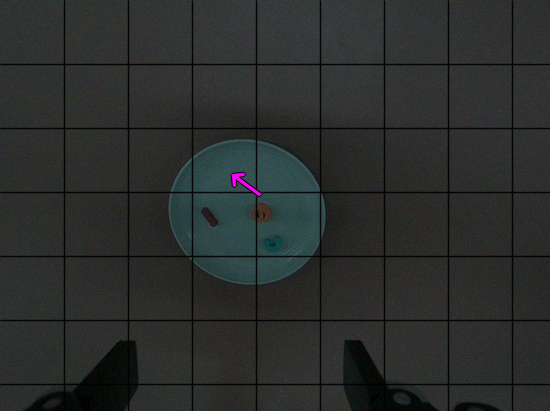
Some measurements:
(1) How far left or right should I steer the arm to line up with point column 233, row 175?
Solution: 2.8 centimeters to the left
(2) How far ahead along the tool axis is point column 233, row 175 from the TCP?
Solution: ~28.6 centimeters
